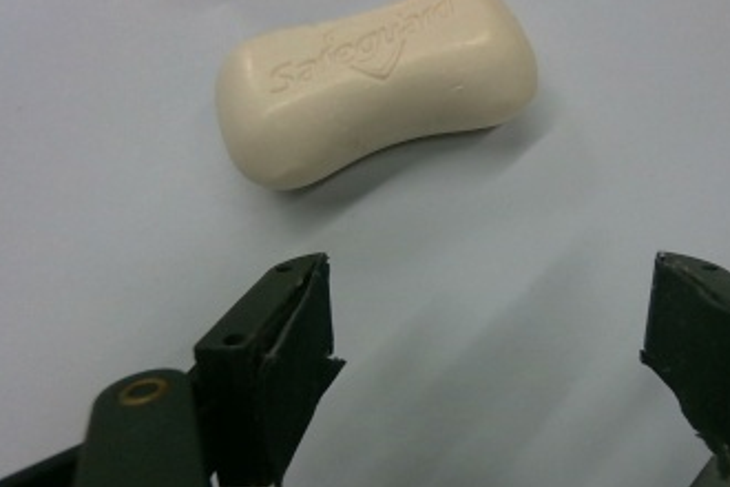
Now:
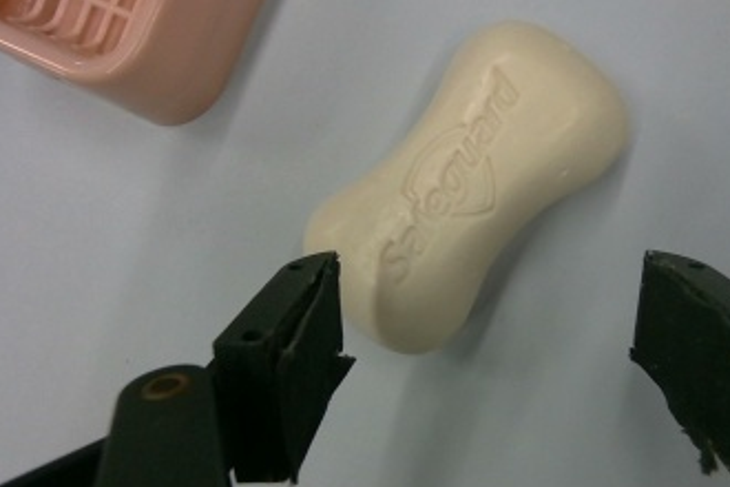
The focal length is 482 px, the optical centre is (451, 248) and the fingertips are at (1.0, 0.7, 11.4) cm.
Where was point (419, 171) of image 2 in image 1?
[345, 29]
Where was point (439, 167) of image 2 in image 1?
[362, 32]
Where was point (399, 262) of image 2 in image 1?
[286, 78]
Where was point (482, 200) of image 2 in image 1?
[381, 66]
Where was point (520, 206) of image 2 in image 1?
[410, 93]
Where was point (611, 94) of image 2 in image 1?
[524, 47]
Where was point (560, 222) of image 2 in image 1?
[436, 165]
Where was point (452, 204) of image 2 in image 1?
[355, 59]
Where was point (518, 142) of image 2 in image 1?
[433, 42]
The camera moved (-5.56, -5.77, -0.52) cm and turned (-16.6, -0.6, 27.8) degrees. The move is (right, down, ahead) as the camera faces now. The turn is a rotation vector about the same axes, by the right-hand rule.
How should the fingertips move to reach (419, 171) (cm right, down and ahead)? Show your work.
In image 1: (345, 29)
Lens distortion: small
Corrected for the turn = (345, 29) rotated by (16.6, 0.6, -27.8) degrees = (189, -69)
Disparity in y = -69 - 171 = -240 px
Pixels from centre = -69 - 248 = -317 px
Depth = (focal length * move down - pixels from centre * move ahead) / disparity = (482 * (-5.77) - (-317) * (-0.52)) / (-240) = (-2781.14 - 164.84) / (-240) = -2945.98 / (-240) = 12.3 cm
Right of the camera = (x - centre x) * depth / focal length = (419 - 451) * 12.3 / 482 = -0.8 cm
Down from the camera = (y - centre y) * depth / focal length = (171 - 248) * 12.3 / 482 = -2.0 cm
From the fingertips = (right, down, depth) - fingertips = (-0.8, -2.0, 12.3) - (1.0, 0.7, 11.4) = (-1.8, -2.7, 0.9) cm
Between the fingers? no
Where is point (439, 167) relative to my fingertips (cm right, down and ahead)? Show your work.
In image 1: (362, 32)
Lens distortion: small
Corrected for the turn = (362, 32) rotated by (16.6, 0.6, -27.8) degrees = (208, -75)
Disparity in y = -75 - 167 = -242 px
Pixels from centre = -75 - 248 = -323 px
Depth = (focal length * move down - pixels from centre * move ahead) / disparity = (482 * (-5.77) - (-323) * (-0.52)) / (-242) = (-2781.14 - 167.96) / (-242) = -2949.1 / (-242) = 12.2 cm
Right of the camera = (x - centre x) * depth / focal length = (439 - 451) * 12.2 / 482 = -0.3 cm
Down from the camera = (y - centre y) * depth / focal length = (167 - 248) * 12.2 / 482 = -2.1 cm
From the fingertips = (right, down, depth) - fingertips = (-0.3, -2.1, 12.2) - (1.0, 0.7, 11.4) = (-1.3, -2.8, 0.8) cm
Between the fingers? no
